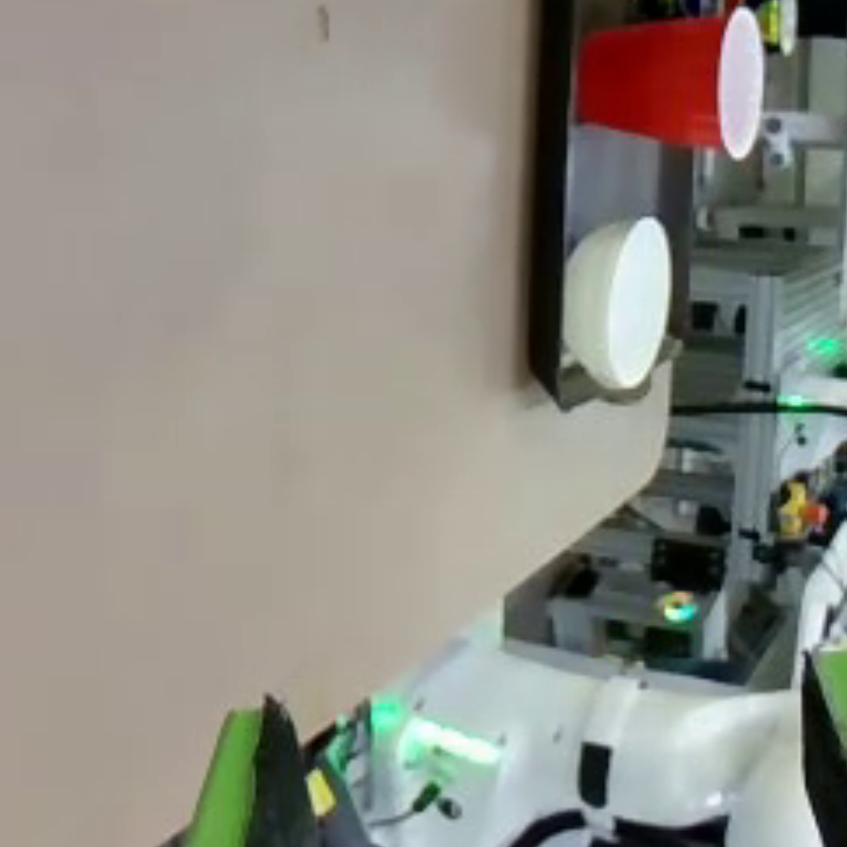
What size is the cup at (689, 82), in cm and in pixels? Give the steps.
Real span ≈ 12.6 cm
Opposite edges: (579, 82), (761, 82)
Apparent span = 761 − 579 = 182 px
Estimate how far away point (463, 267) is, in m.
0.727
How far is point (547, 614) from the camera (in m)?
3.095
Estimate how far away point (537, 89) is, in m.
0.795
